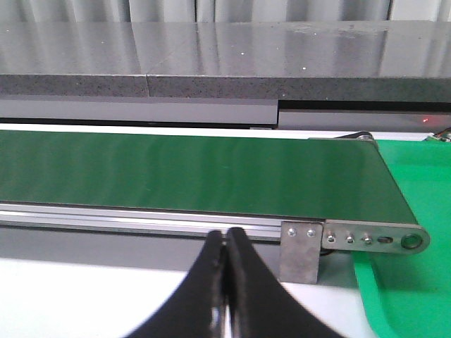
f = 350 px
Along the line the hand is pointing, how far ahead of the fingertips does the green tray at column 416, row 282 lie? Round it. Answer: 15 cm more.
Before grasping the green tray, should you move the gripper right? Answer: yes
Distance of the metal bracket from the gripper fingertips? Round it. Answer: That's about 20 cm.
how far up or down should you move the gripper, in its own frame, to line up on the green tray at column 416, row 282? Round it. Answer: You'd move 14 cm down.
